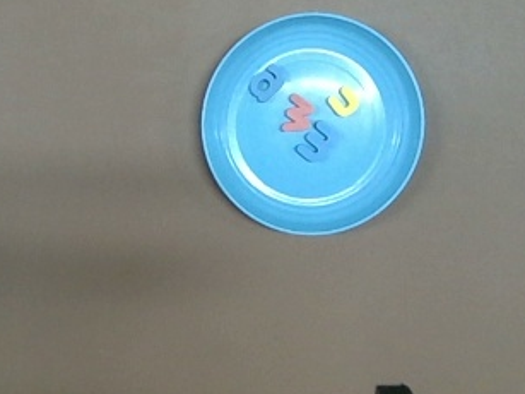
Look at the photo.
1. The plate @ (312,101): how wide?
~19.6 centimeters
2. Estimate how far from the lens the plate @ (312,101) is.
~60.4 centimeters
